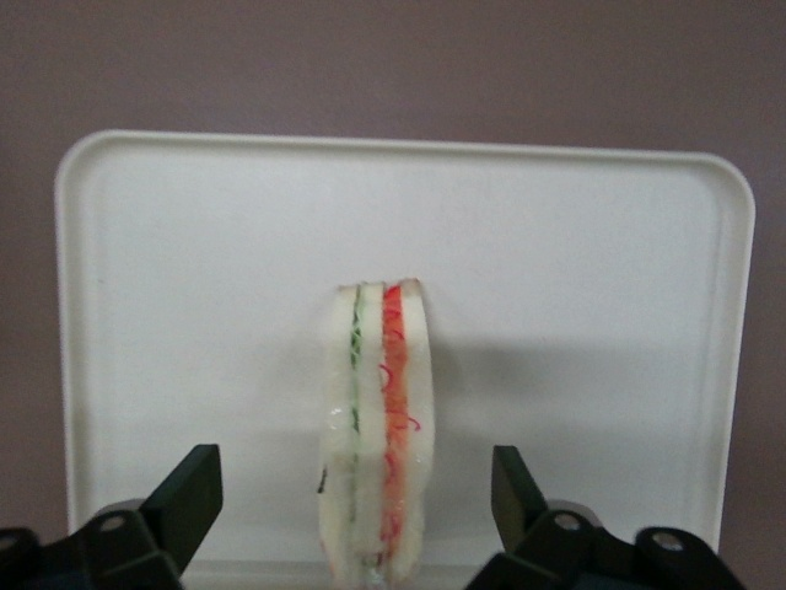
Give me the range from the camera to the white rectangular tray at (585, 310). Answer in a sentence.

The camera is separated from the white rectangular tray at (585, 310) by 0.273 metres.

